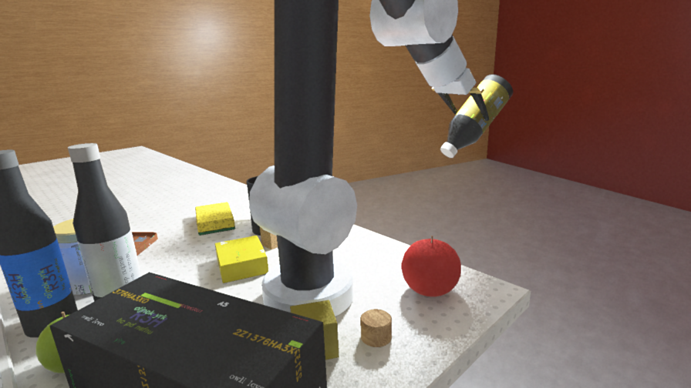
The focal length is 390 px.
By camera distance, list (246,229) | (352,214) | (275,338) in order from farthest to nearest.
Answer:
(246,229) > (352,214) > (275,338)

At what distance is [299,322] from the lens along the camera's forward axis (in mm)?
373

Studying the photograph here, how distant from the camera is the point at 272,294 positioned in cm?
50.7

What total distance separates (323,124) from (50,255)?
1.225 feet

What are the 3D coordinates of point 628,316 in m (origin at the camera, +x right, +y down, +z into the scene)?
(1.132, 0.492, 1.575)

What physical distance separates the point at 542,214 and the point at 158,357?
271.6 centimetres

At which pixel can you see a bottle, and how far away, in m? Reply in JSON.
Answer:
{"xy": [101, 225], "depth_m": 0.478}

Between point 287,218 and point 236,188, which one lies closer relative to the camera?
point 287,218

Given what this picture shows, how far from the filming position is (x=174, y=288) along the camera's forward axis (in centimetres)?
43.9

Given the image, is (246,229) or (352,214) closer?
(352,214)

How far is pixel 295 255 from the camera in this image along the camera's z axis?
49.7cm

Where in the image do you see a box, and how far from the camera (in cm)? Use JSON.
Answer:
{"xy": [241, 259], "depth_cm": 61.2}

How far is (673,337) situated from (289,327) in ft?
5.625

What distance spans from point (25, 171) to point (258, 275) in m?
1.210

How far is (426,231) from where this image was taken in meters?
2.423

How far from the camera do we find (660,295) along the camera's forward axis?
170.7 cm

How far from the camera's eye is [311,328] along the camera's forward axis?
1.196 ft

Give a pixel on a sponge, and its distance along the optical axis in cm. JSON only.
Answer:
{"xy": [214, 218], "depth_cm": 79.2}

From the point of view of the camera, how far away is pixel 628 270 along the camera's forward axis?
6.261ft

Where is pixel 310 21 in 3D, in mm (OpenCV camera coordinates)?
(-38, -187, 426)
